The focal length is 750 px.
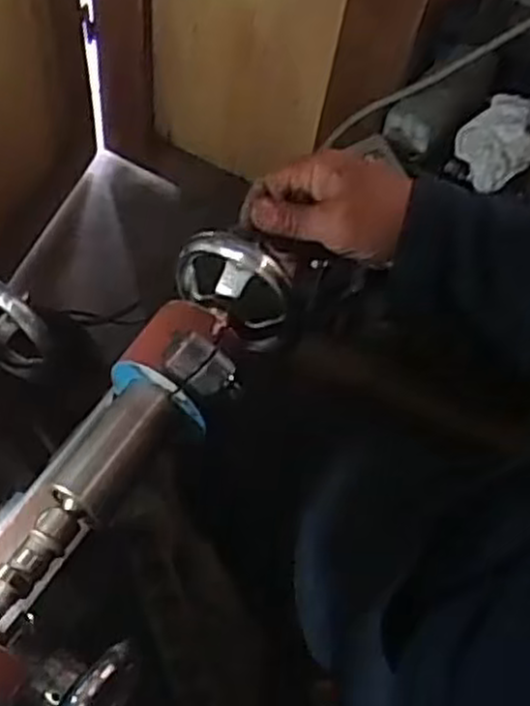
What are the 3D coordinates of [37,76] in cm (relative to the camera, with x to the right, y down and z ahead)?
(-39.0, -45.1, 133.9)

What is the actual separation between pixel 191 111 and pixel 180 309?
1050 millimetres

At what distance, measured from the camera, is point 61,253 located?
4.609 ft

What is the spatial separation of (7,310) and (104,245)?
31.53 inches

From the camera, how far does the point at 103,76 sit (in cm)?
146.0

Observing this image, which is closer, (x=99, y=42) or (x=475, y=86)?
(x=475, y=86)

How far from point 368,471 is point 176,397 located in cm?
18.5

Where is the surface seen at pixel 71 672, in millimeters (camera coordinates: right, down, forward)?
(-151, 250, 542)

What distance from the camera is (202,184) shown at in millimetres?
1615

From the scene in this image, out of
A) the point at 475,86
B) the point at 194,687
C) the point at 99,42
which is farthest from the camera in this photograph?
the point at 99,42

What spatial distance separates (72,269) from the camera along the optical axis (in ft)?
4.596

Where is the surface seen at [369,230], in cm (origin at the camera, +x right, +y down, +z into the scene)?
(6.5, -7.5, 53.8)

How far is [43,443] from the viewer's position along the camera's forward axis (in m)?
0.999

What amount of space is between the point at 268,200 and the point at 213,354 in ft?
0.393

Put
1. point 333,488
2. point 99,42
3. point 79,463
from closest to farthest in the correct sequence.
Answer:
point 79,463 → point 333,488 → point 99,42

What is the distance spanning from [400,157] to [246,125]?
0.627 metres

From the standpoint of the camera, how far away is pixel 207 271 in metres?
0.555

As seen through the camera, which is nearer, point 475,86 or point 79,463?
point 79,463

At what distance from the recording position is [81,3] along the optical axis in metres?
1.365

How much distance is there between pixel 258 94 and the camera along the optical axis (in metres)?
1.459

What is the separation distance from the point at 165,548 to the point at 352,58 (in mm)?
885

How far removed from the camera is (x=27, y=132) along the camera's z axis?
54.24 inches

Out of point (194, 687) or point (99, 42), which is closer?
point (194, 687)
